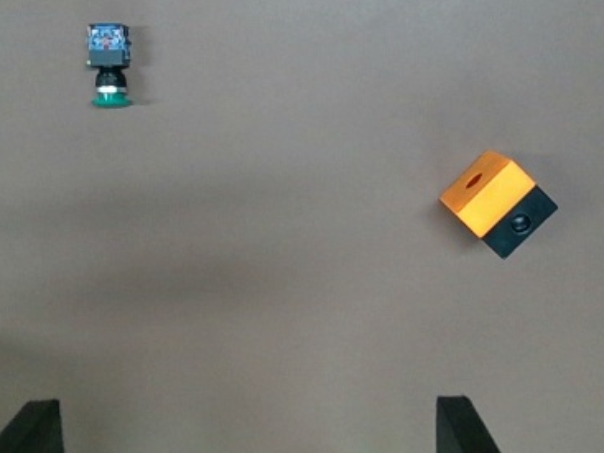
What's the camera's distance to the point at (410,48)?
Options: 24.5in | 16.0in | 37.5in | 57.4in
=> 24.5in
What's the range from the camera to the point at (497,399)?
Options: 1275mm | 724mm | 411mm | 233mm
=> 724mm
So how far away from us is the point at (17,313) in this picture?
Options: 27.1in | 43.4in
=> 27.1in
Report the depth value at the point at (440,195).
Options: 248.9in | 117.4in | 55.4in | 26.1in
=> 26.1in
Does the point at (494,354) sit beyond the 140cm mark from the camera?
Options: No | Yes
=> No
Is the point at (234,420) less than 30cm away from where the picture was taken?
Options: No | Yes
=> No
